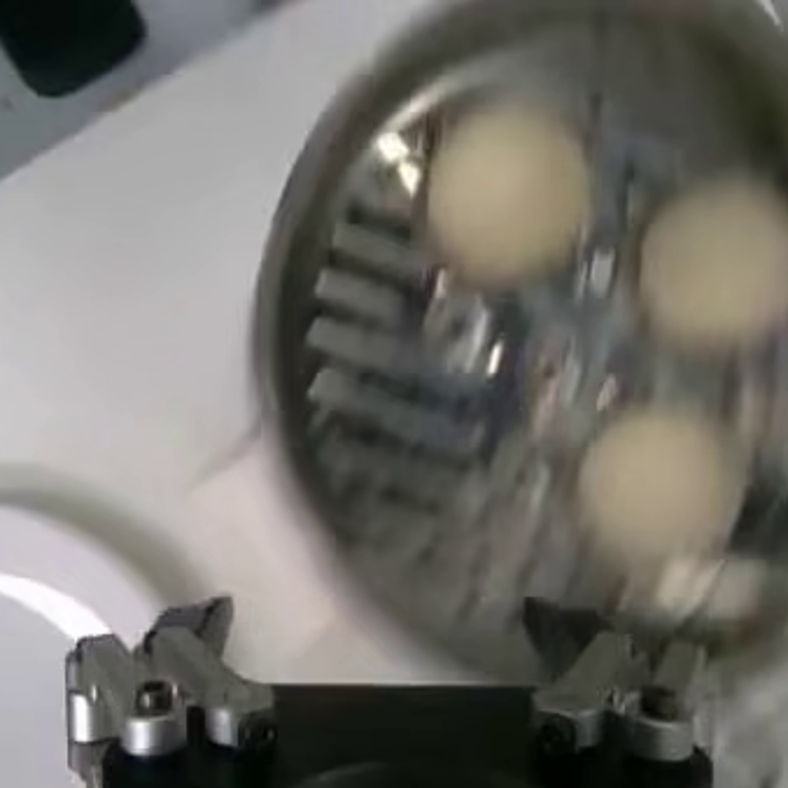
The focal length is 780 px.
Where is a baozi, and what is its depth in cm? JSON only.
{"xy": [511, 194], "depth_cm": 34.7}
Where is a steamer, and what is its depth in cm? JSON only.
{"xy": [336, 420], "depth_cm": 35.0}
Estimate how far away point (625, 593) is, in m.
0.34
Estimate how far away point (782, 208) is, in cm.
34.9
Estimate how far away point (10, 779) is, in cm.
46.1
